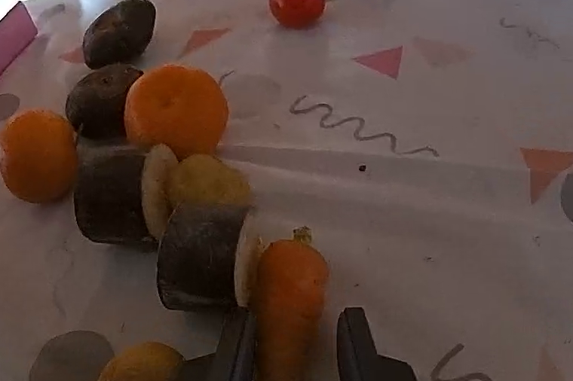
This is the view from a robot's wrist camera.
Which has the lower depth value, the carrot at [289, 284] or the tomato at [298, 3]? I'd say the carrot.
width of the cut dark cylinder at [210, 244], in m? Best guess: 0.026 m.
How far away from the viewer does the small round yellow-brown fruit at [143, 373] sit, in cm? 10.6 cm or so.
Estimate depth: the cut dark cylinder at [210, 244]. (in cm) Roughly 11.7 cm.
